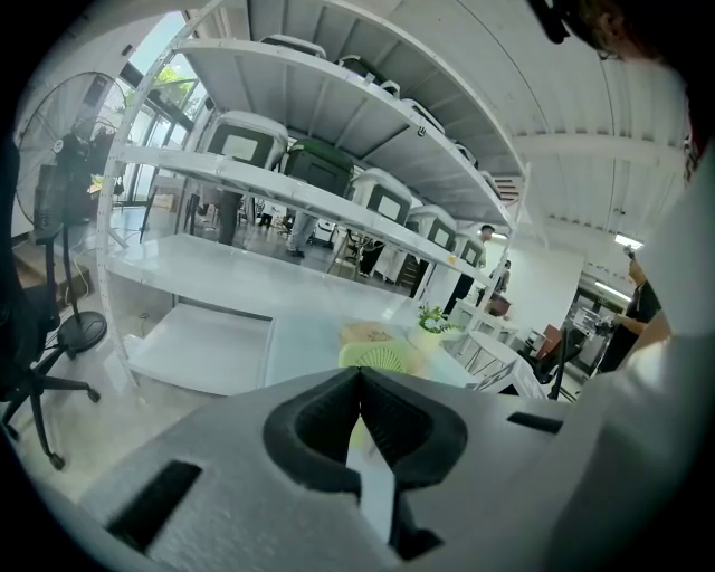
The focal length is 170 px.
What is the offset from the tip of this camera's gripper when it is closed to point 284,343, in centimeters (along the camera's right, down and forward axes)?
(-18.4, 9.3, 26.8)

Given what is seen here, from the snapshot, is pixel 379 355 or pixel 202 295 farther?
pixel 202 295

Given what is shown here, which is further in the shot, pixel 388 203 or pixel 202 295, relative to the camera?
pixel 388 203

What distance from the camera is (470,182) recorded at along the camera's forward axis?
673 millimetres

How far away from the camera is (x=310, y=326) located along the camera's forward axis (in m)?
0.491

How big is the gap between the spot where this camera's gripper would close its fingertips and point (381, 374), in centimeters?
1.5

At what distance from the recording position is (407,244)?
61.3 cm

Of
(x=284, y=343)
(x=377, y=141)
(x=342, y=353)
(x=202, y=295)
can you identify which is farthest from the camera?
(x=377, y=141)

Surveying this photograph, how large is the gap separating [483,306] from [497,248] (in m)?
4.348

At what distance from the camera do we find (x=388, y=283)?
154.67 inches

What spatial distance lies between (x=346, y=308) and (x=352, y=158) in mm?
960

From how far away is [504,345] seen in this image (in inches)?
37.15

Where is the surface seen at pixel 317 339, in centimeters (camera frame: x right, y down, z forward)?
(-10.7, 15.4, 44.5)

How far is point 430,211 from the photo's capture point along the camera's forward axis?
32.22 inches

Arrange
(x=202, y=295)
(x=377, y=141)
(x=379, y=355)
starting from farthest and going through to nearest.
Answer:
1. (x=377, y=141)
2. (x=202, y=295)
3. (x=379, y=355)

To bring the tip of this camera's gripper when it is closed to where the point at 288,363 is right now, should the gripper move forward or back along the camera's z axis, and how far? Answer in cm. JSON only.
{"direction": "forward", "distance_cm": 21.5}

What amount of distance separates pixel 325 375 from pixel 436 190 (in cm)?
126.2

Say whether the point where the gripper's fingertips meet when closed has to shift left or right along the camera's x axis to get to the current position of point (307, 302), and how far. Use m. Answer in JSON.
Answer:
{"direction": "left", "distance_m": 0.201}

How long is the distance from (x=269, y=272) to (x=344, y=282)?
1.688 ft

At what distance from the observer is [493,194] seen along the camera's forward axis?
0.693 m

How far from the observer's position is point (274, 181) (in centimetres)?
39.1

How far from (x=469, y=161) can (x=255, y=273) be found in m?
1.100

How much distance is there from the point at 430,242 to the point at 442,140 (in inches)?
16.74

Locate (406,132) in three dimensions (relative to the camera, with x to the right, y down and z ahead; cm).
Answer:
(20.3, -62.5, 54.0)

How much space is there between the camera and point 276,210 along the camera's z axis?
393.9 cm

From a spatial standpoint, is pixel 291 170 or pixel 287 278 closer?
pixel 291 170

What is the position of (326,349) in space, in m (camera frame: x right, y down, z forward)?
(-0.078, 0.172, 0.419)
